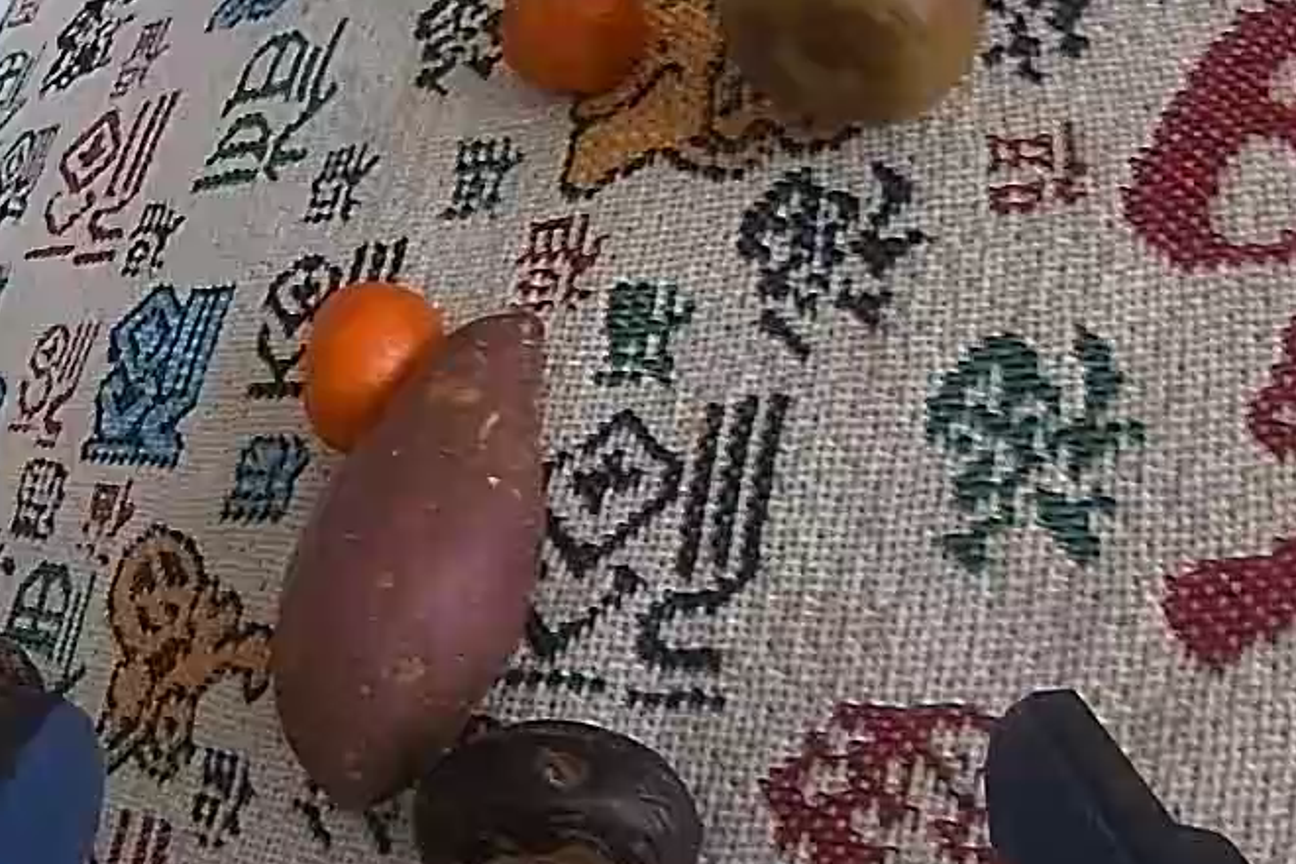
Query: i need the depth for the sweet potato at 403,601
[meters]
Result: 0.181 m
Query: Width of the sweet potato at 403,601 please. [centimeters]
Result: 3.7 cm
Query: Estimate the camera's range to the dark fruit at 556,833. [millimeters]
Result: 159 mm
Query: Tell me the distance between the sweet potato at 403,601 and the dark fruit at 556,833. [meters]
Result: 0.043 m
